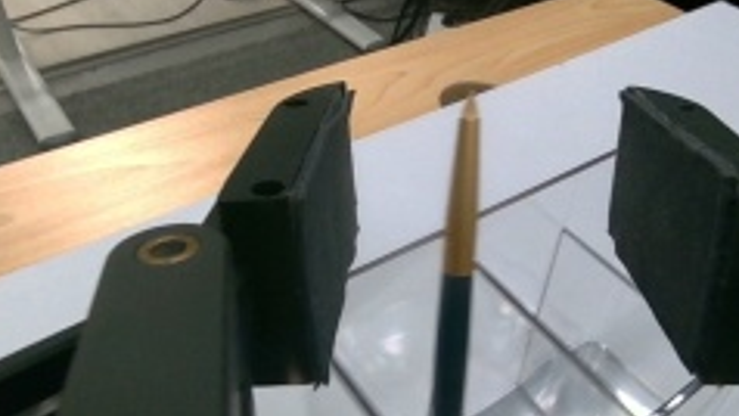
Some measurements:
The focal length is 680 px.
Estimate the camera's range to the stick near [457, 240].
A) 14.4 centimeters
B) 9.0 centimeters
=> A) 14.4 centimeters
What distance separates the surface at [166, 128] from the camera?
A) 114.6 centimeters
B) 80.0 centimeters
C) 39.0 centimeters
D) 55.8 centimeters
=> C) 39.0 centimeters
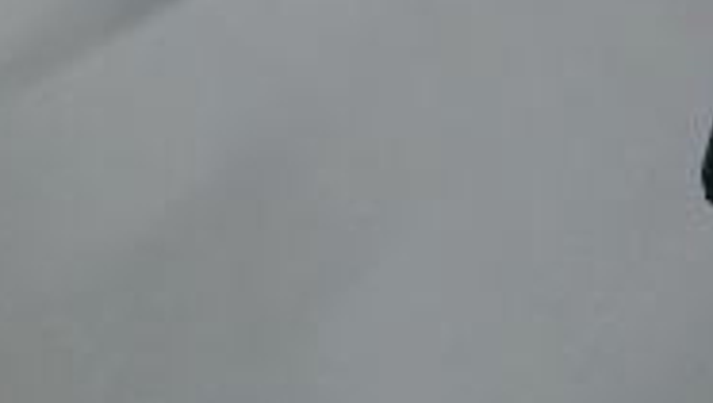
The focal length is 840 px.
Estimate the camera's range to the surface at [289, 197].
A) 22.8 centimeters
B) 47.7 centimeters
=> A) 22.8 centimeters
What distance separates the surface at [695, 163] from the camera?
A) 26.8 centimeters
B) 55.5 centimeters
=> A) 26.8 centimeters
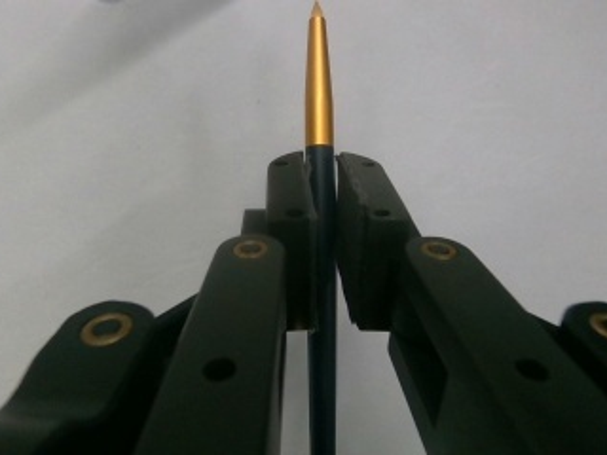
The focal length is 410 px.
Estimate the camera's range to the surface at [27, 342].
A) 5.9 centimeters
B) 12.5 centimeters
=> B) 12.5 centimeters
What distance separates the surface at [289, 368] from the camera?
A) 5.8 centimeters
B) 12.7 centimeters
=> B) 12.7 centimeters
